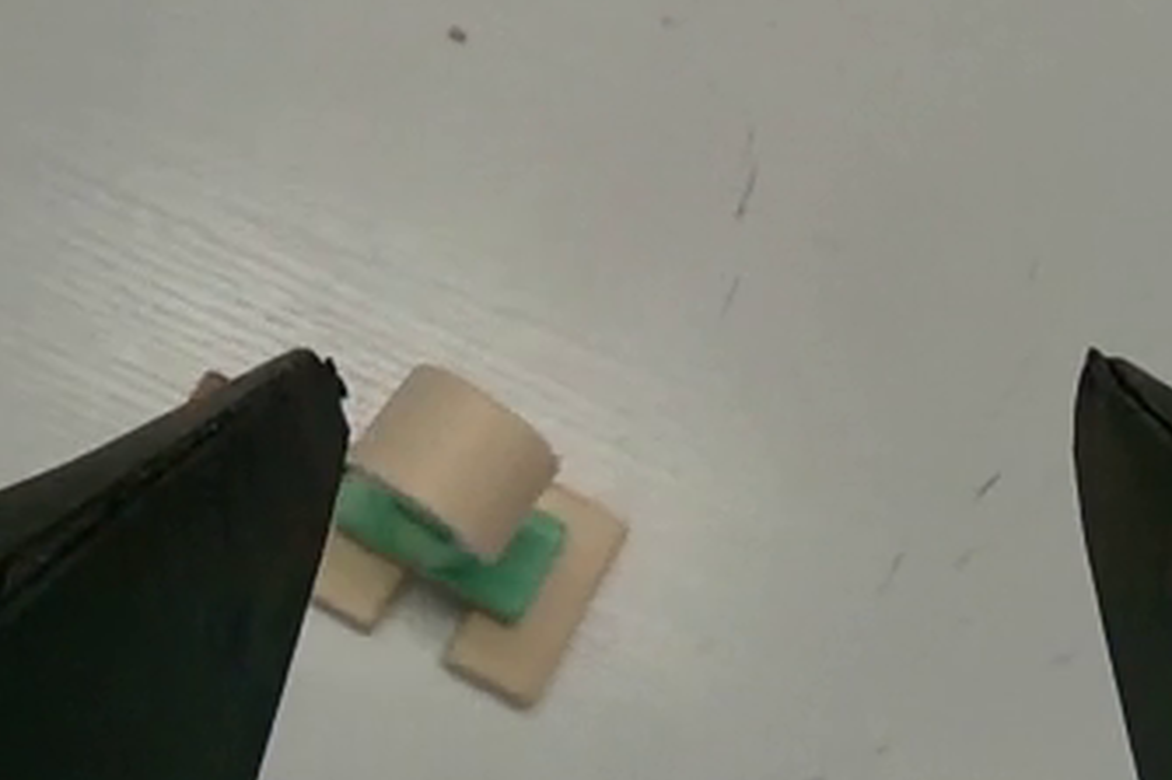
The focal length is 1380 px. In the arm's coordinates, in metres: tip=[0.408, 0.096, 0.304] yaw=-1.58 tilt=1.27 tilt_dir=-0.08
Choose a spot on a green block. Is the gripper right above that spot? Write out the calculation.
Green block: at (495, 592)
Going straight down, the gripper lands at: (526, 631)
Error right in the picture ≈ -0.010 m
Error up in the picture ≈ 0.010 m
Picture right, in the arm's axes = (cos(yaw), sin(yaw)) = (cos(-1.58), sin(-1.58)) = (-0.009, -1.000)
Picture up, in the arm's axes = (-sin(yaw), cos(yaw)) = (1.000, -0.009)
Move = error right · picture right + error up · picture up = -0.010 · (-0.009, -1.000) + 0.010 · (1.000, -0.009) = (0.010, 0.010) m
Goal = tip + move = (0.408, 0.096) + (0.010, 0.010) = (0.418, 0.106) m
Length of the move = √(0.010² + 0.010²) = 0.014 m
Lined up (within 0.02 m)? 0.014 < 0.02, so yes
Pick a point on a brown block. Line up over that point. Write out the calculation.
Brown block: at (509, 662)
Going straight down, the gripper lands at: (526, 631)
Error right in the picture ≈ -0.004 m
Error up in the picture ≈ -0.008 m
Picture right, in the arm's axes = (cos(yaw), sin(yaw)) = (cos(-1.58), sin(-1.58)) = (-0.009, -1.000)
Picture up, in the arm's axes = (-sin(yaw), cos(yaw)) = (1.000, -0.009)
Move = error right · picture right + error up · picture up = -0.004 · (-0.009, -1.000) + (-0.008) · (1.000, -0.009) = (-0.008, 0.004) m
Goal = tip + move = (0.408, 0.096) + (-0.008, 0.004) = (0.400, 0.100) m
Length of the move = √((-0.008)² + 0.004²) = 0.009 m
Lined up to begin with (within 0.02 m)? 0.009 < 0.02, so yes
